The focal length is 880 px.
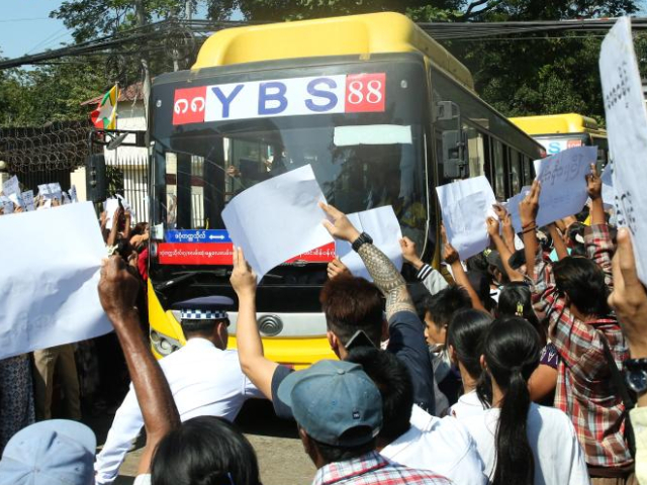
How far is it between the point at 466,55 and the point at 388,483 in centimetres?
2583

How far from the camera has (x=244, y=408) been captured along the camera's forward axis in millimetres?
8457

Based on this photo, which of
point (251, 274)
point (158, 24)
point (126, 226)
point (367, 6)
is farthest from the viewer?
point (367, 6)

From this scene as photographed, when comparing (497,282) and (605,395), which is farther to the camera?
(497,282)

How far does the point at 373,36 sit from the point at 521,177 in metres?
5.64

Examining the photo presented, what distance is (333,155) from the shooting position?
6836 millimetres

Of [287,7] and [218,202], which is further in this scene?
[287,7]

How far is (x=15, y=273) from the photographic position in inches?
114

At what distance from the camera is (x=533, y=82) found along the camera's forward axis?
27.7 metres

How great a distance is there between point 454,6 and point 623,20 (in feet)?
83.6

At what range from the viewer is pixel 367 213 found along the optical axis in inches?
180

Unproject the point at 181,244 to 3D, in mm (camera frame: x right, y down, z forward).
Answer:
(-1152, 12, 7099)

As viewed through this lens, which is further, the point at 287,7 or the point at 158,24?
the point at 287,7

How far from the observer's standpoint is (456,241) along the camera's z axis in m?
5.62

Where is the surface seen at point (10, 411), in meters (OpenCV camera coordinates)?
(-2.41, 1.30, 6.72)

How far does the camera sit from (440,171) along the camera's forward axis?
280 inches

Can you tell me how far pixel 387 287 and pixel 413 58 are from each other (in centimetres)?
398

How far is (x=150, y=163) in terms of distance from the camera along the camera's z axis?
24.5 feet

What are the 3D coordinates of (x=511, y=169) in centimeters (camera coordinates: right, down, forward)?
(251, -98, 1176)

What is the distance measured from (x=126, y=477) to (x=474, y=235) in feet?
10.0

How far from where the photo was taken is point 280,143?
694 cm

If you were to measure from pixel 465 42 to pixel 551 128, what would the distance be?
9.24 m

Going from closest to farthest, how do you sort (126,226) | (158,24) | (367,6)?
1. (126,226)
2. (158,24)
3. (367,6)
